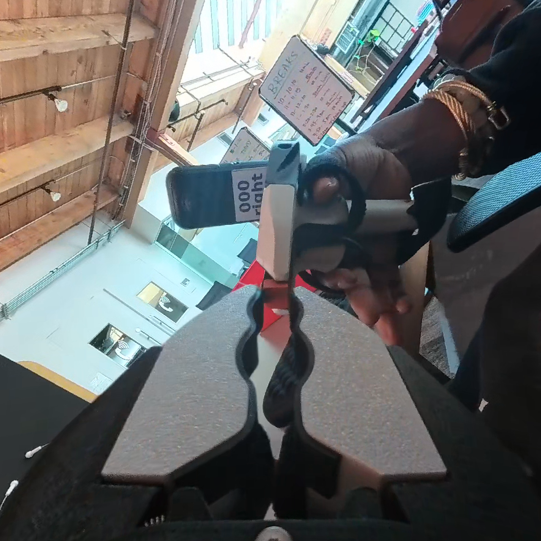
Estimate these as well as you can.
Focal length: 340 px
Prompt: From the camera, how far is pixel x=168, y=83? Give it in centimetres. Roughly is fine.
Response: ~466 cm

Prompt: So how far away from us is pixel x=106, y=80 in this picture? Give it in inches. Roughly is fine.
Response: ~176 in

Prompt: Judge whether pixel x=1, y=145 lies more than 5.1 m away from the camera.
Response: No

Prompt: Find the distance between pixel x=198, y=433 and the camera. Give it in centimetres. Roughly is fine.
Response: ~7 cm

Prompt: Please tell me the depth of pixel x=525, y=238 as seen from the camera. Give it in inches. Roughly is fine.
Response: ~11 in

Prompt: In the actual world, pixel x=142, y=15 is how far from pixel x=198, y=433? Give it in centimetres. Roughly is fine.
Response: ~522 cm

